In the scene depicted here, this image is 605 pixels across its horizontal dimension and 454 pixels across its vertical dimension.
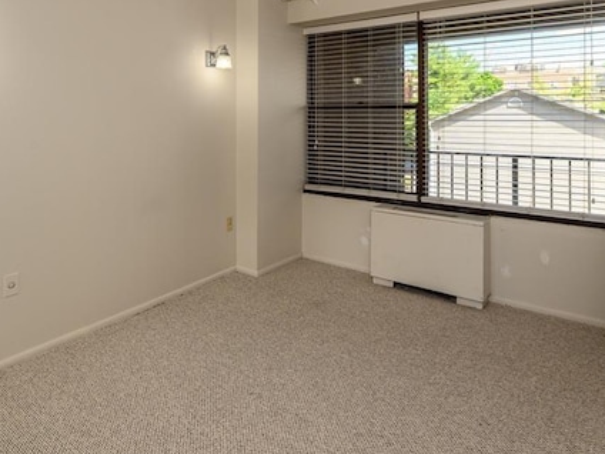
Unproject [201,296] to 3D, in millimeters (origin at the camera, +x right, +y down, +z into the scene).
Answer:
(-751, 510, 3754)

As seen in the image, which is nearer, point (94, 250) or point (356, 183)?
point (94, 250)

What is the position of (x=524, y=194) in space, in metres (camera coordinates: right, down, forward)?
(1.53, -0.23, 3.62)

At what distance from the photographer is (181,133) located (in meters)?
3.62

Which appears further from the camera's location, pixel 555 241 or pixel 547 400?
pixel 555 241

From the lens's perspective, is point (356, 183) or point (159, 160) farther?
point (356, 183)

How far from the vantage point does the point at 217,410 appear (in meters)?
2.36

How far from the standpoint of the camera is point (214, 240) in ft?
13.4

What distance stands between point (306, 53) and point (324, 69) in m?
0.23

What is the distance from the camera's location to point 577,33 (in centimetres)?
326

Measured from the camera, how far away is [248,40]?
3.94 meters

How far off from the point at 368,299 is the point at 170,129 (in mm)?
1887

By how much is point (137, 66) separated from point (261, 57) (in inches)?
43.4

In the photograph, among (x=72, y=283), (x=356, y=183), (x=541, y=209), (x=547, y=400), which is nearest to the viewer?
(x=547, y=400)

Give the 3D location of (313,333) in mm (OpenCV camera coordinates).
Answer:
(60, 653, 3186)

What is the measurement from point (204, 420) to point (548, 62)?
119 inches

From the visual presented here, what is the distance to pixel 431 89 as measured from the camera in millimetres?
3890

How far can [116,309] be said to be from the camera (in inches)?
130

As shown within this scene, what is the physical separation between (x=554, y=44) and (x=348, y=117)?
162cm

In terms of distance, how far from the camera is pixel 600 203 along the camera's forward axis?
3345 millimetres

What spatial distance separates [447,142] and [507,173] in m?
0.49

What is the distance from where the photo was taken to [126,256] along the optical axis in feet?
10.9

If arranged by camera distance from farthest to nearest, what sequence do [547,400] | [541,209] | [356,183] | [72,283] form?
[356,183] → [541,209] → [72,283] → [547,400]
